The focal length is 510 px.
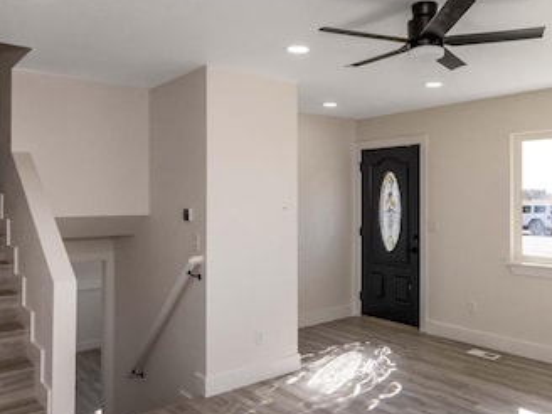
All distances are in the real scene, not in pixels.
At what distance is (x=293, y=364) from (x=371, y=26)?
294 cm

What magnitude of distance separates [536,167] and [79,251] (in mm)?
4731

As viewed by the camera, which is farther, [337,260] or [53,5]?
[337,260]

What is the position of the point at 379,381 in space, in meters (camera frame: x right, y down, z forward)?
(0.89, 1.48, 4.22)

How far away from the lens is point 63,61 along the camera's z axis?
161 inches

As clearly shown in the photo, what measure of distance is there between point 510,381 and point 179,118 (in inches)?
141

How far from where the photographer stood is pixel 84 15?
10.1 ft

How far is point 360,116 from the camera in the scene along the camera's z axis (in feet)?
20.6

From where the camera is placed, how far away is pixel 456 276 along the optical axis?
533 centimetres

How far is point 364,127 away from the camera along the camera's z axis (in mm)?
6441

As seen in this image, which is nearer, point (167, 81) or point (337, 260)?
point (167, 81)

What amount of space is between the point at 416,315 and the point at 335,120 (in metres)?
2.58

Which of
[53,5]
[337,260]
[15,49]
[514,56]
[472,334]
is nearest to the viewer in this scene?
[53,5]

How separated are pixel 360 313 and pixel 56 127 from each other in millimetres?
4093

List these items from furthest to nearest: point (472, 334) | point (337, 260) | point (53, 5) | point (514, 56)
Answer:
1. point (337, 260)
2. point (472, 334)
3. point (514, 56)
4. point (53, 5)

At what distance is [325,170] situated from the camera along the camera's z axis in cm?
626

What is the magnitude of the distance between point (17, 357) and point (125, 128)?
2.12 meters

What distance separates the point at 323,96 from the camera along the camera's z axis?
509 cm

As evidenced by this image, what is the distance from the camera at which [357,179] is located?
21.3 feet

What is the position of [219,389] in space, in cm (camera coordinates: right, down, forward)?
(-42, 144, 409)

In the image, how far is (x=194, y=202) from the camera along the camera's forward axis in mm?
4236

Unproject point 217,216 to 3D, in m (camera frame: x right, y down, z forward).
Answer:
(-0.43, 0.08, 4.12)

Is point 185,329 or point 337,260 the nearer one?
point 185,329
